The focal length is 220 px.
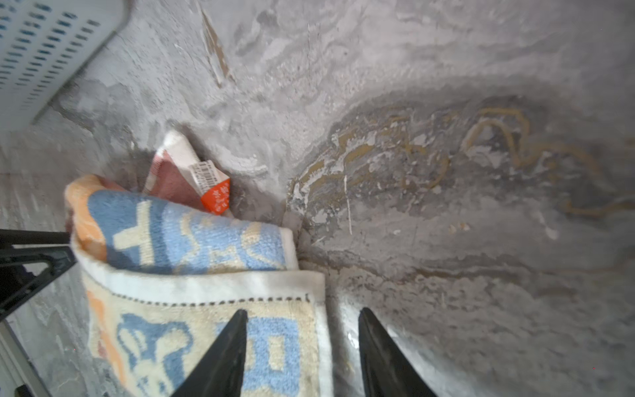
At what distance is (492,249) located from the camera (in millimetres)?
84

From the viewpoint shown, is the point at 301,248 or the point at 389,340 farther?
the point at 301,248

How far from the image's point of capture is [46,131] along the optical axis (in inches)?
10.94

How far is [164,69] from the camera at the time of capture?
0.549ft

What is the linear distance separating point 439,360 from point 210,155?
0.16 metres

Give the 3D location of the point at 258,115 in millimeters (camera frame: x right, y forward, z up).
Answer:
(-26, 130, 43)

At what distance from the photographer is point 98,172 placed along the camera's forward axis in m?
0.22

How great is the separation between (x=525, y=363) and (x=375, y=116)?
0.345 feet

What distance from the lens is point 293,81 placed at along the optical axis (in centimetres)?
11.9

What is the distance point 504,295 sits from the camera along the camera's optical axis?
83 millimetres

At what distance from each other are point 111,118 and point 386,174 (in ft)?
0.81

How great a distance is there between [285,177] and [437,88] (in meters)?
0.08

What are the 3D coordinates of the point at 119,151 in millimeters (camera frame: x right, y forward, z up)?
(-166, 201, 36)

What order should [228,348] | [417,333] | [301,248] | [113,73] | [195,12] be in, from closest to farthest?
[228,348] → [417,333] → [301,248] → [195,12] → [113,73]

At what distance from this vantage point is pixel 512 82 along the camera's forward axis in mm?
80

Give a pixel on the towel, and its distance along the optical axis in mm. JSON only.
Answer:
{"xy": [192, 237], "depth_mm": 114}

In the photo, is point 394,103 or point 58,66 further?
point 58,66

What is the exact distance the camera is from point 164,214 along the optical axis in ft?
0.39
